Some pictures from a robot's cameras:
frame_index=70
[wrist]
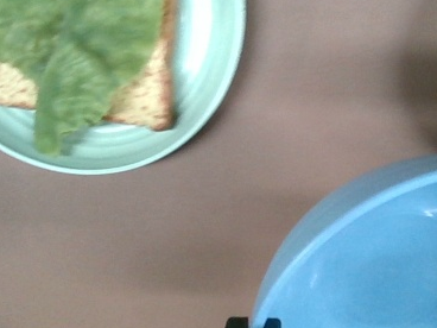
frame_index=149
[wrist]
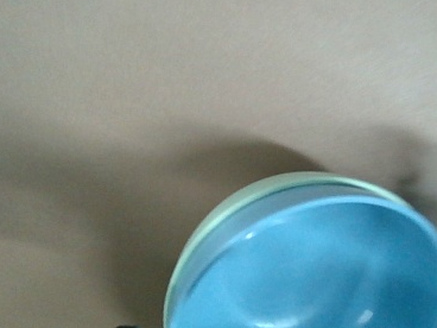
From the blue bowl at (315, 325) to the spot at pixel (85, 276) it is 12.7 cm.
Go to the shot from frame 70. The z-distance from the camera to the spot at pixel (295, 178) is 31.9 cm.
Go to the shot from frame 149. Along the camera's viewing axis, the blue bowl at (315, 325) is 24.4 cm out.
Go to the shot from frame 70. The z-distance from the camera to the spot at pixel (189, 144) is 32.3 cm.
